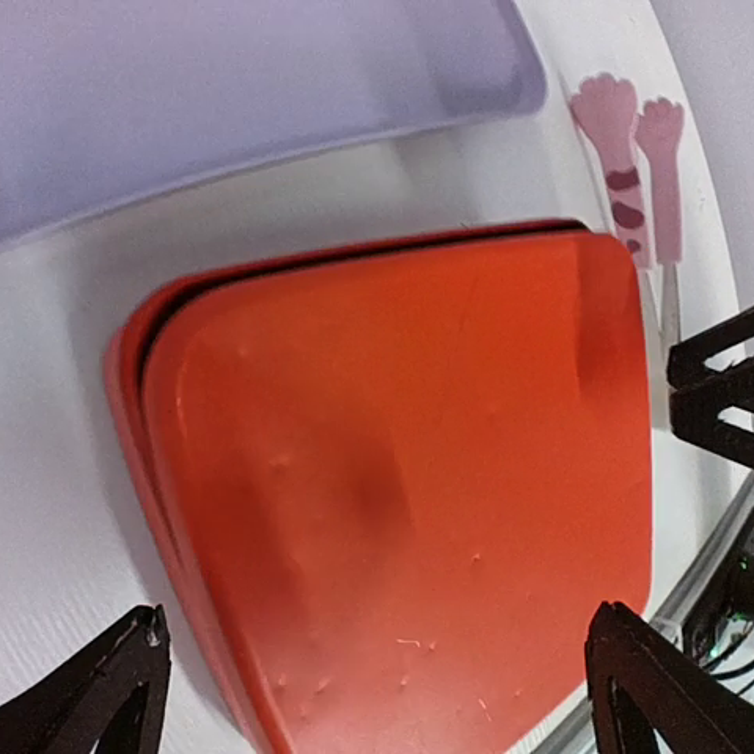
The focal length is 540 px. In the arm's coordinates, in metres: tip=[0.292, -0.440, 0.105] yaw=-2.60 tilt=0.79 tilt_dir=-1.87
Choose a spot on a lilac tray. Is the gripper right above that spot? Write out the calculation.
Lilac tray: at (51, 113)
Spot straight below the gripper: (301, 597)
Offset right in the picture ≈ -0.063 m
Offset up in the picture ≈ 0.137 m
Picture right, in the arm's axes = (cos(yaw), sin(yaw)) = (cos(-2.60), sin(-2.60)) = (-0.857, -0.516)
Picture up, in the arm's axes = (-sin(yaw), cos(yaw)) = (0.516, -0.857)
Move = offset right × picture right + offset up × picture up = -0.063 × (-0.857, -0.516) + 0.137 × (0.516, -0.857) = (0.125, -0.085) m
Target = tip + move = (0.292, -0.440) + (0.125, -0.085) = (0.417, -0.525) m
Length of the move = √(0.125² + (-0.085)²) = 0.151 m
Lined up (within 0.02 m)? 0.151 ≥ 0.02, so no
